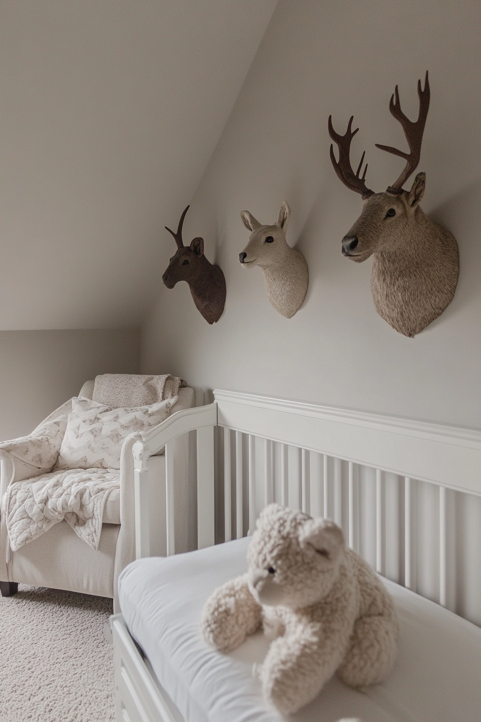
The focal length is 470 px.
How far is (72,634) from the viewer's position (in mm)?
1891

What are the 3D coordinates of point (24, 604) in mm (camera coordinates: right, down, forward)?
(-974, 1097, 2121)

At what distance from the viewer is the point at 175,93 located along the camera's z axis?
2031 mm

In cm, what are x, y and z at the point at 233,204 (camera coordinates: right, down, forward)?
(-3, -72, 216)

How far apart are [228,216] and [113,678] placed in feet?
6.27

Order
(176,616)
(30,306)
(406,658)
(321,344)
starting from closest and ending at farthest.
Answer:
1. (406,658)
2. (176,616)
3. (321,344)
4. (30,306)

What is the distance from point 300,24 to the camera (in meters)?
1.74

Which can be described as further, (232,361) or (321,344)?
(232,361)

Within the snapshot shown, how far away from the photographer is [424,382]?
128 centimetres

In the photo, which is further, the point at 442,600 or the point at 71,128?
the point at 71,128

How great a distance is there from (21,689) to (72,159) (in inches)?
81.4

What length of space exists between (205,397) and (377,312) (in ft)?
3.98

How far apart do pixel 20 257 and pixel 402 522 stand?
6.97 ft

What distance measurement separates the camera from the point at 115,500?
1944 mm

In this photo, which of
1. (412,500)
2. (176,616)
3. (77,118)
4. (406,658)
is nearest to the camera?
(406,658)

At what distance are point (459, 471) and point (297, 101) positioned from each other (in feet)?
4.72

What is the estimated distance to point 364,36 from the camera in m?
1.45

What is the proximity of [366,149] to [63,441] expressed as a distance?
195 cm

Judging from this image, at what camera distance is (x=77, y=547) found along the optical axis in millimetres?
1981

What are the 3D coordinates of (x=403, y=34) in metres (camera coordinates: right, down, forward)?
(0.46, -0.91, 1.31)

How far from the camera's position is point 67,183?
2160 millimetres

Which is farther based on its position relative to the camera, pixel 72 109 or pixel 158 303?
pixel 158 303

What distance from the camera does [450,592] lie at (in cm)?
121
